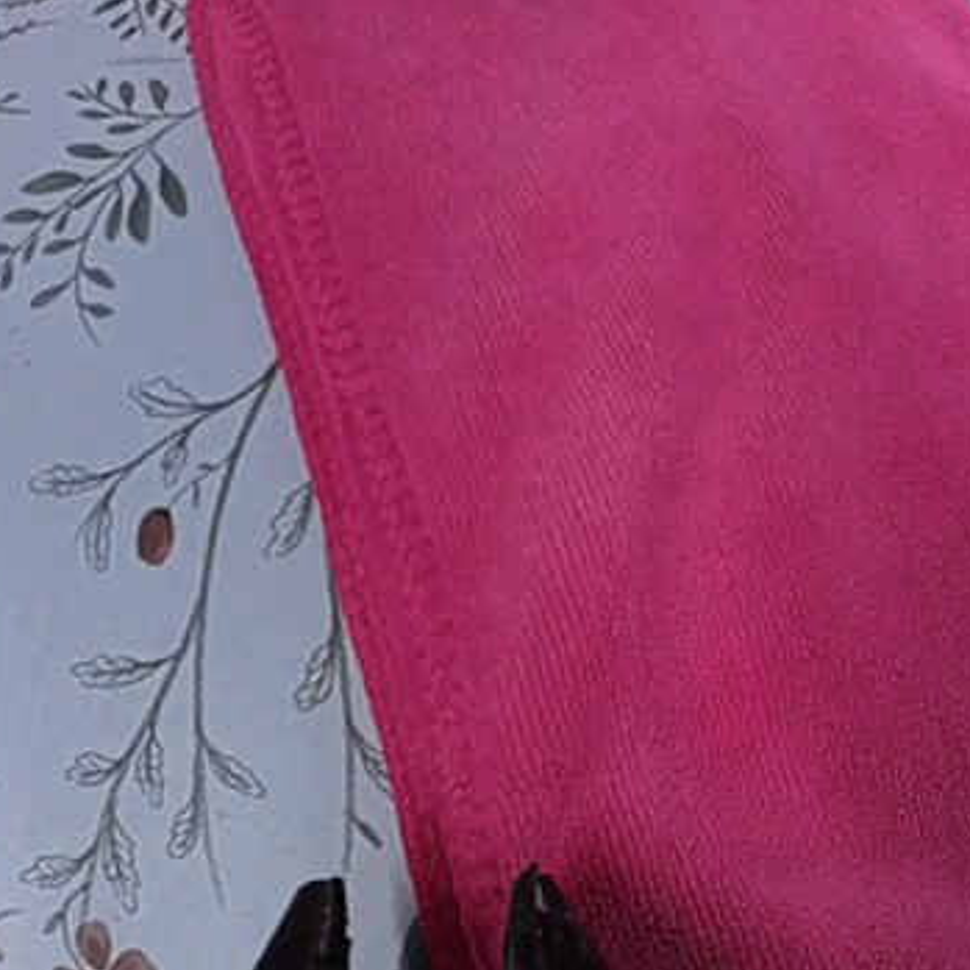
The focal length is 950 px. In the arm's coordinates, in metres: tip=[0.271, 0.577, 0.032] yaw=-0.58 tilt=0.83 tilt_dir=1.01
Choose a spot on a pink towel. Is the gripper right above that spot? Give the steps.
Pink towel: at (807, 582)
Where the gripper would land: (429, 899)
Error right in the image ≈ 0.051 m
Error up in the image ≈ 0.038 m
Image right, in the arm's axes = (cos(yaw), sin(yaw)) = (cos(-0.58), sin(-0.58)) = (0.836, -0.548)
Image up, in the arm's axes = (-sin(yaw), cos(yaw)) = (0.548, 0.836)
Move = error right × image right + error up × image up = 0.051 × (0.836, -0.548) + 0.038 × (0.548, 0.836) = (0.063, 0.004) m
New position = tip + move = (0.271, 0.577) + (0.063, 0.004) = (0.334, 0.581) m
Length of the move = √(0.063² + 0.004²) = 0.063 m
Lined up (within 0.02 m)? 0.063 ≥ 0.02, so no
